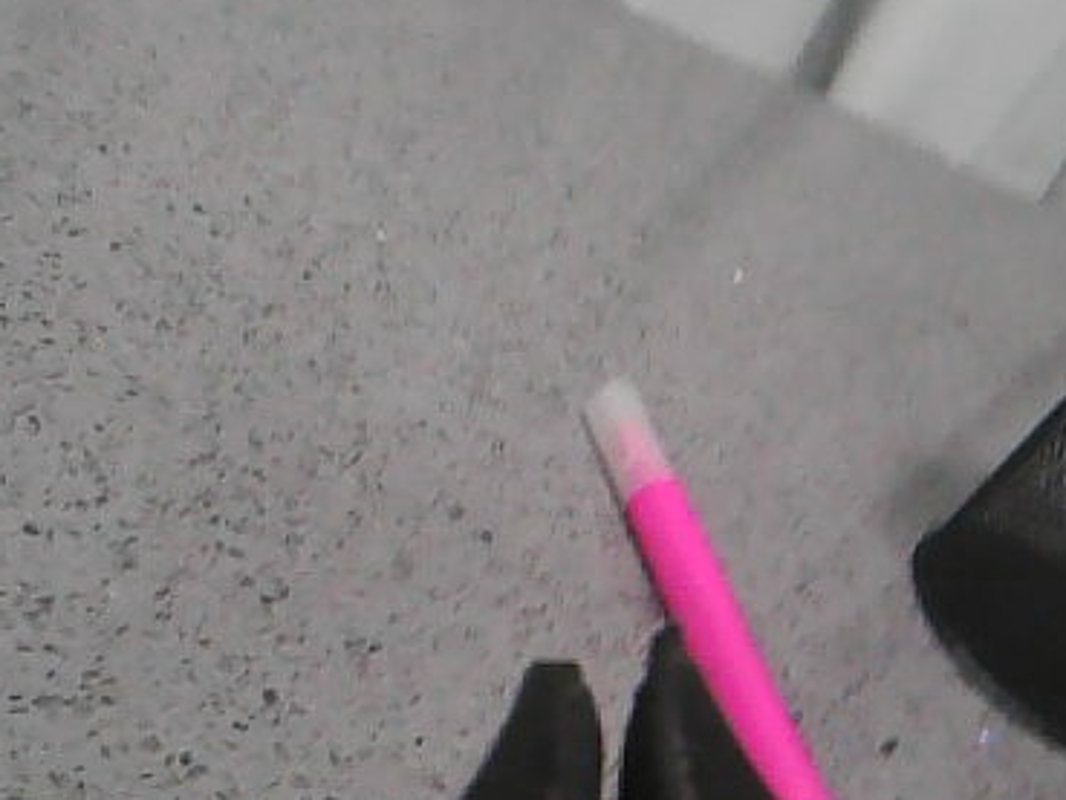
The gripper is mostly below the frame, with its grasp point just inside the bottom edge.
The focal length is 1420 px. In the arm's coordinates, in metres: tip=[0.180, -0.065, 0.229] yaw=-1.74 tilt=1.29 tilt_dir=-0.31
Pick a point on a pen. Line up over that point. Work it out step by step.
Pen: pixel (665, 527)
Spot straight below the gripper: below the image
Gap right in the image ≈ 0.077 m
Gap up in the image ≈ 0.169 m
Image right, in the arm's axes = (cos(yaw), sin(yaw)) = (cos(-1.74), sin(-1.74)) = (-0.168, -0.986)
Image up, in the arm's axes = (-sin(yaw), cos(yaw)) = (0.986, -0.168)
Move = gap right * image right + gap up * image up = 0.077 * (-0.168, -0.986) + 0.169 * (0.986, -0.168) = (0.154, -0.104) m
Target = tip + move = (0.180, -0.065) + (0.154, -0.104) = (0.334, -0.169) m
Distance to move = sqrt(0.154^2 + (-0.104)^2) = 0.186 m
Already lined up (within 0.02 m)? 0.186 >= 0.02, so no
